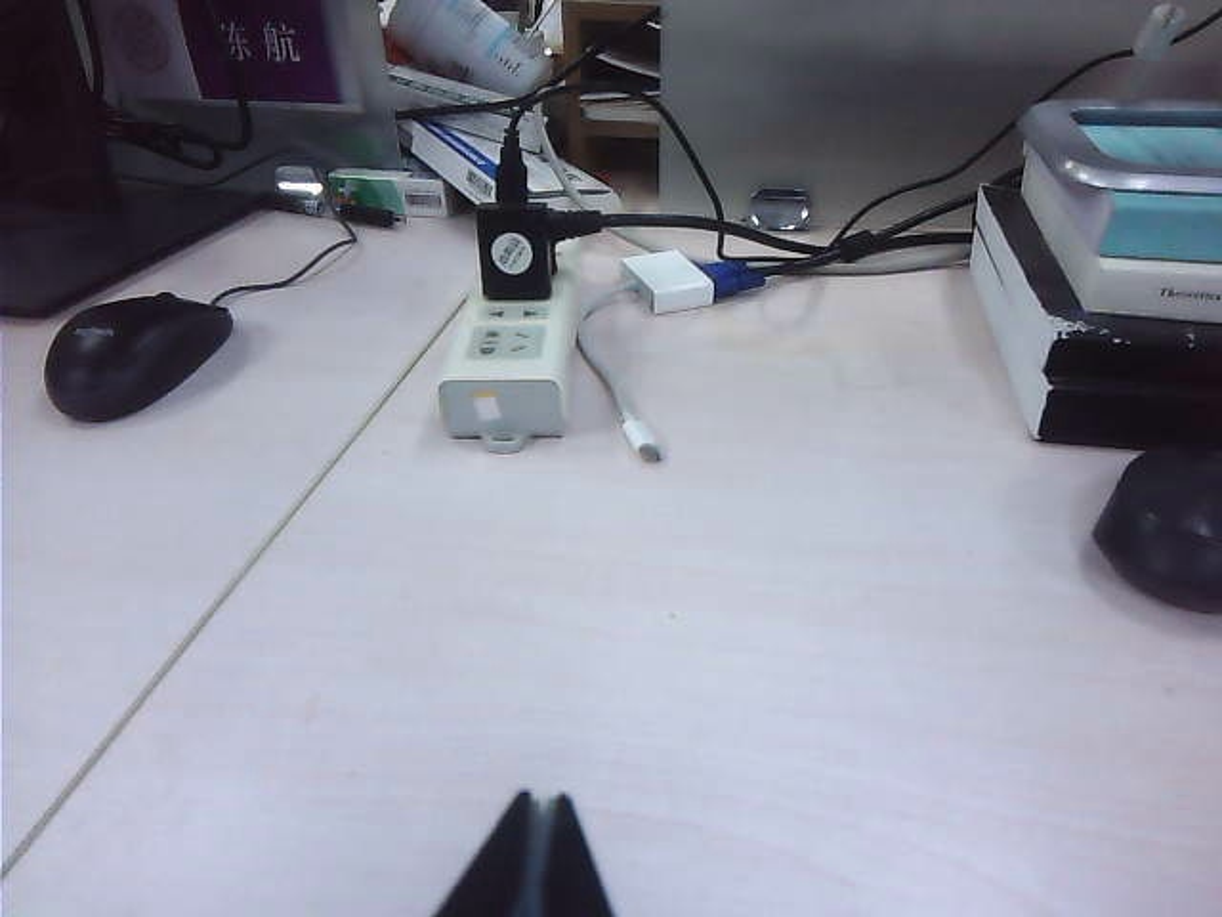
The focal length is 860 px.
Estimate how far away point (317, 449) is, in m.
0.246
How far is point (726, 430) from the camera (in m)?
0.253
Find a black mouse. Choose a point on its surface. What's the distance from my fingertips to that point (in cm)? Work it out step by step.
Where the fingertips would meet: at (542, 808), depth ≈ 9.5 cm
Black mouse: at (121, 354), depth ≈ 25.1 cm
Forward = object depth - fingertip depth = 25.1 - 9.5 = 15.6 cm
Right of the fingertips ≈ -13.7 cm
Down from the fingertips ≈ -6.9 cm
Total distance = √(forward² + right² + down²) = √(15.6² + (-13.7)² + (-6.9)²) = 21.9 cm
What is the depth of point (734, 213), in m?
0.357
